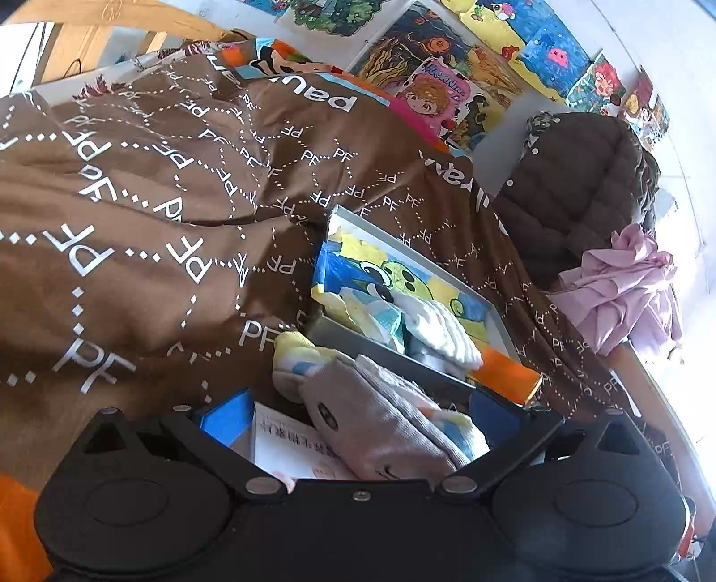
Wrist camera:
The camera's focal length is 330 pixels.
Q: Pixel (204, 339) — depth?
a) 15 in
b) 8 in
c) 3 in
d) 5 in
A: b) 8 in
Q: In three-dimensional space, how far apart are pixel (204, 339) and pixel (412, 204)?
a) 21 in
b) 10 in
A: a) 21 in
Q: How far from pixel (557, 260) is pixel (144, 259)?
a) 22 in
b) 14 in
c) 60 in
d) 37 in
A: d) 37 in
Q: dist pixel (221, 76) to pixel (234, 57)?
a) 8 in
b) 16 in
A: a) 8 in
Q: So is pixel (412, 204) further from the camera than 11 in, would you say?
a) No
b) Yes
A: b) Yes
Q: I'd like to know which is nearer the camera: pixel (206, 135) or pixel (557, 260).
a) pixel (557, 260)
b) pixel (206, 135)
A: b) pixel (206, 135)
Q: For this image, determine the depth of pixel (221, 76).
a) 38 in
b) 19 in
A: b) 19 in
